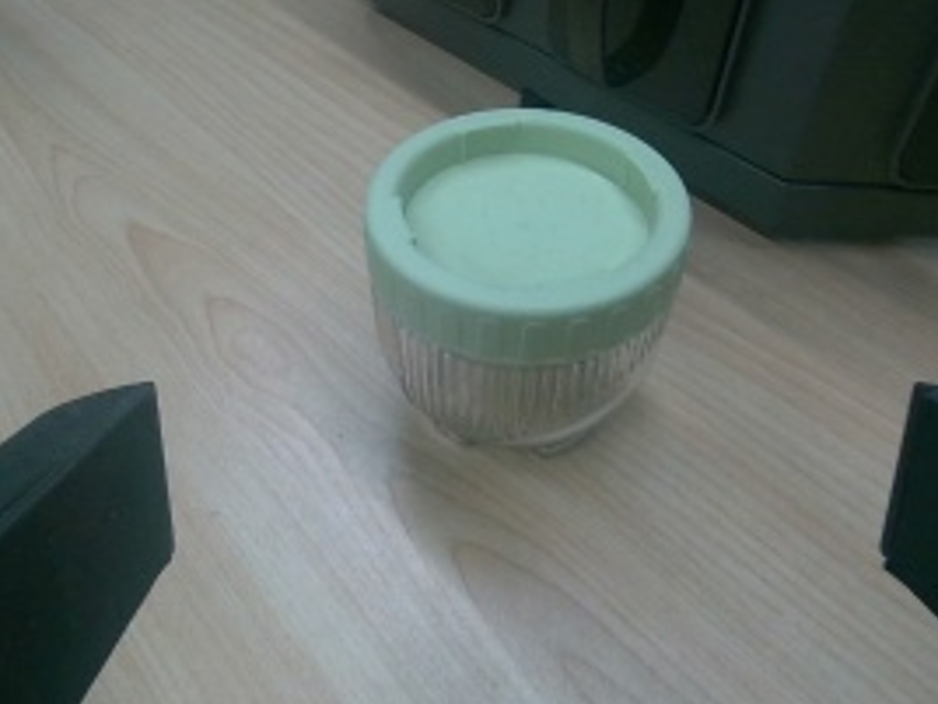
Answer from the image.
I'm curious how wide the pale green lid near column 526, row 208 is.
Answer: 7.3 cm.
